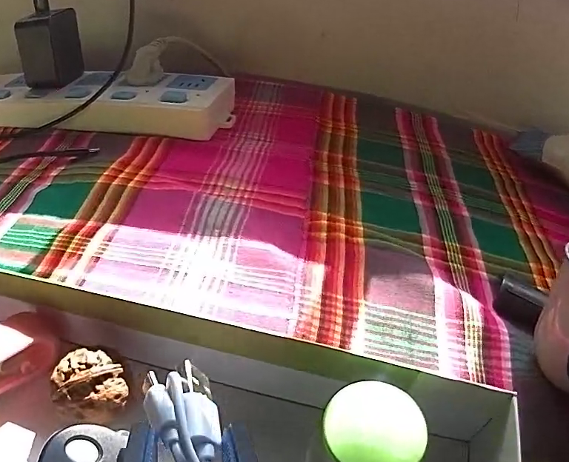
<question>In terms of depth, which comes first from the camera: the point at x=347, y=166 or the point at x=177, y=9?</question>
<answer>point at x=347, y=166</answer>
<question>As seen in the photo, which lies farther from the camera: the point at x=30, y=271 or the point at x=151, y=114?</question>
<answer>point at x=151, y=114</answer>
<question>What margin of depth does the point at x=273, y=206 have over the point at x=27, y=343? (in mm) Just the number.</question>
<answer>121</answer>
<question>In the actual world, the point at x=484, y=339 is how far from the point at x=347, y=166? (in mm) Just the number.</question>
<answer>153</answer>
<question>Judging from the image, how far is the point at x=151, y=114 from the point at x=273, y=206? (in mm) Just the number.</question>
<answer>121</answer>
